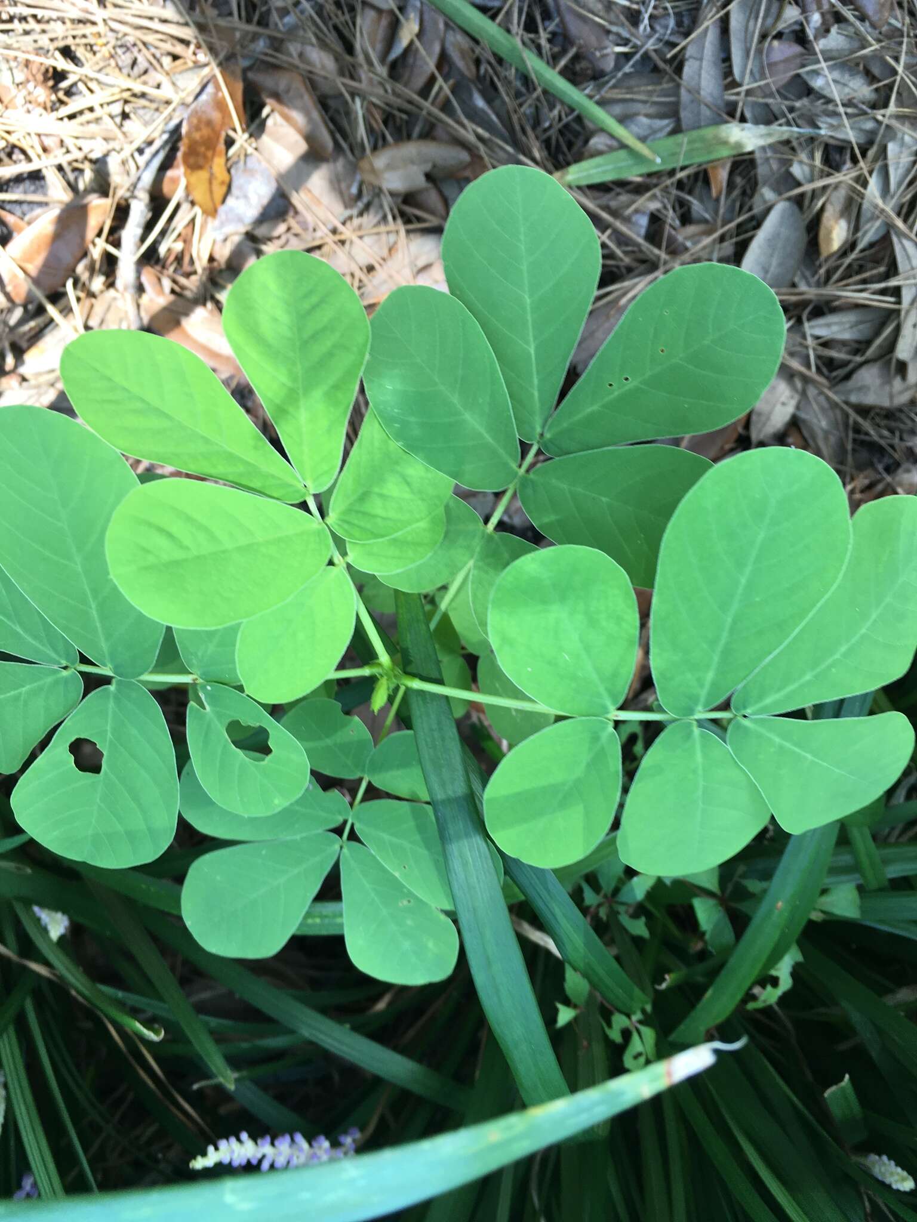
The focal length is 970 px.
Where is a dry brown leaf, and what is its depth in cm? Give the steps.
Location: (211, 141)
Edge pixels: (200, 209), (224, 67)
Size in the image = sqrt((224 - 200)**2 + (209 - 67)**2) = 144 px
Real size ~ 3.6 cm
Depth = focal length * real size / size in the image = 970 * 3.6 / 144 = 24.2 cm
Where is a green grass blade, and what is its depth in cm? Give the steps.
Location: (476, 873)
Edge pixels: (399, 591), (538, 1100)
Size in the image = sqrt((538 - 399)**2 + (1100 - 591)**2) = 528 px
Real size ~ 7.5 cm
Depth = focal length * real size / size in the image = 970 * 7.5 / 528 = 13.8 cm
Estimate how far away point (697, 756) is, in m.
0.122
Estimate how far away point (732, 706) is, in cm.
12.2
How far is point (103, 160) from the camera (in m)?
0.250
